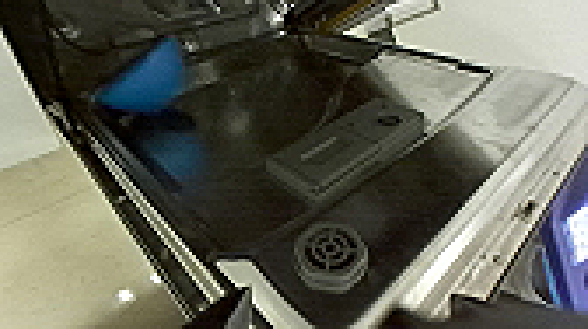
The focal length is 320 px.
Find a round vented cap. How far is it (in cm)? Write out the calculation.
Position in the image: (330, 246)
Edges: (295, 257), (365, 257)
Apparent span = 365 - 295 = 70 px
True span ≈ 4.5 cm
Distance from the camera = focal length · true span / apparent span = 320 · 4.5 / 70 = 20.6 cm
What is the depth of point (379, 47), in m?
0.546
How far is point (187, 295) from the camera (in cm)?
24.5
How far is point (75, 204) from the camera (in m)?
0.738
